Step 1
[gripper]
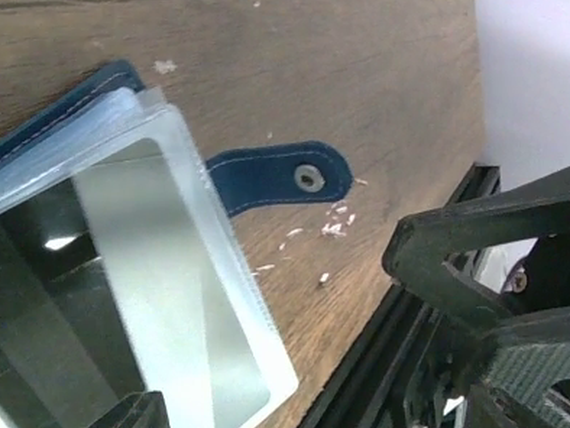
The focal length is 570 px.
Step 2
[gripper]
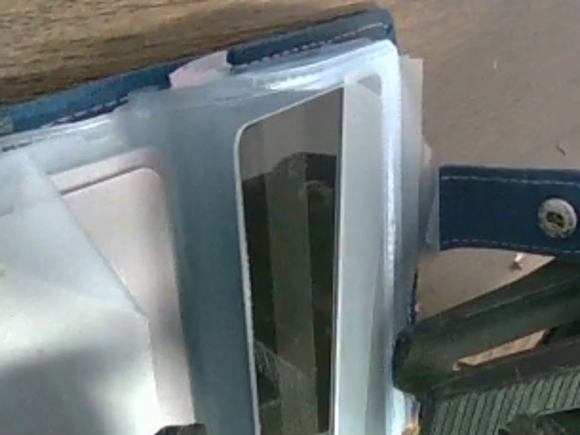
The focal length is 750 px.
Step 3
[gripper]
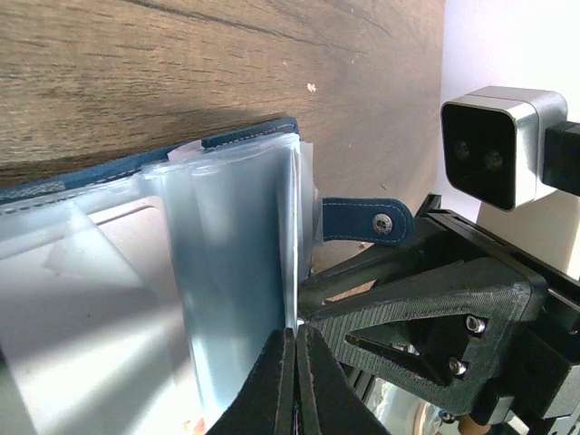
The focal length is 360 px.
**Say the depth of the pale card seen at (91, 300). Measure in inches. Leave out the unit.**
2.7

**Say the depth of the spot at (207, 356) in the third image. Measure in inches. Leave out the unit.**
4.0

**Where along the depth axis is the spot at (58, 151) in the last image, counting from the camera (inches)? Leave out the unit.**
2.8

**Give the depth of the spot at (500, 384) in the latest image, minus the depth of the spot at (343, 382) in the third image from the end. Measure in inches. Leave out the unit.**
-5.7

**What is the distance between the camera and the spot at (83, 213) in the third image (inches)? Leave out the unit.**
2.6

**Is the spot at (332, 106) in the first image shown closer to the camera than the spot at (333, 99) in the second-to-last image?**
no

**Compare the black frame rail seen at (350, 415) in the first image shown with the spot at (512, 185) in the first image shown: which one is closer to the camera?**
black frame rail seen at (350, 415) in the first image shown

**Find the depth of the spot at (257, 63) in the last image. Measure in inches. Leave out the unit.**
5.1

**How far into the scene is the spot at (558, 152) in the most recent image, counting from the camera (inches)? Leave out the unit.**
4.9

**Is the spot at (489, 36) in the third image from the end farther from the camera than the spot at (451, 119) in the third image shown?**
yes

